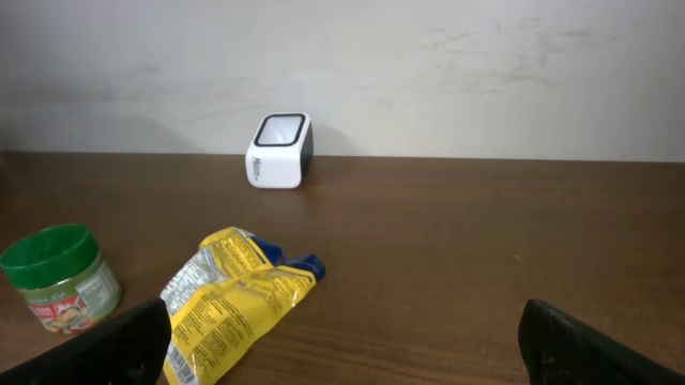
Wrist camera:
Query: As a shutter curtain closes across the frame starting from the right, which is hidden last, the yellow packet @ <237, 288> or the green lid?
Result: The green lid.
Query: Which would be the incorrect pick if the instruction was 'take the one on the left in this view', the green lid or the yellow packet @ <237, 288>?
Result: The yellow packet.
